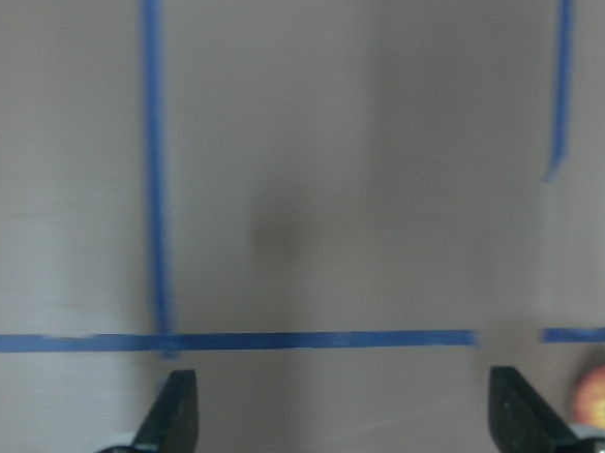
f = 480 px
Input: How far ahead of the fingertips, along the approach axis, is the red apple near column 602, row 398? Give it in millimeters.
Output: 152 millimeters
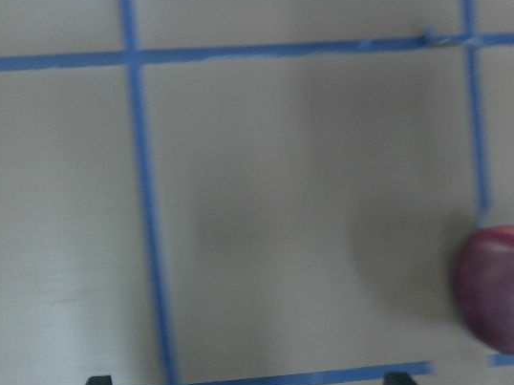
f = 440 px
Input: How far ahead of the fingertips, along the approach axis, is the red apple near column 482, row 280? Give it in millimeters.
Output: 153 millimeters
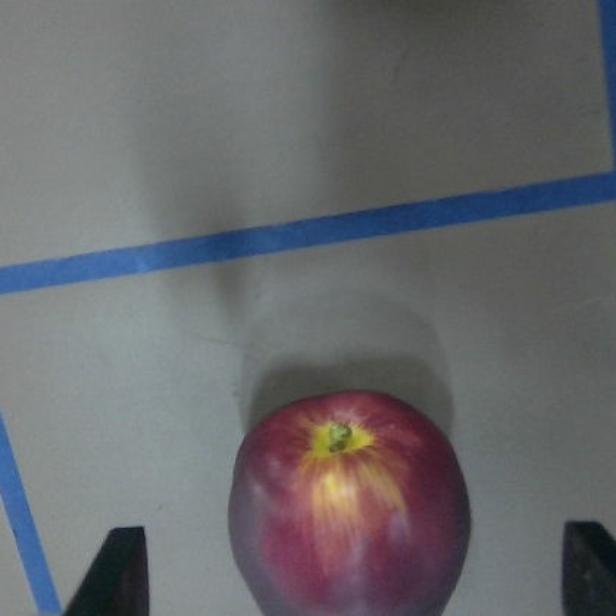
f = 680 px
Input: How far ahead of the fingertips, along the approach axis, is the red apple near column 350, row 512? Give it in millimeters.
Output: 41 millimeters
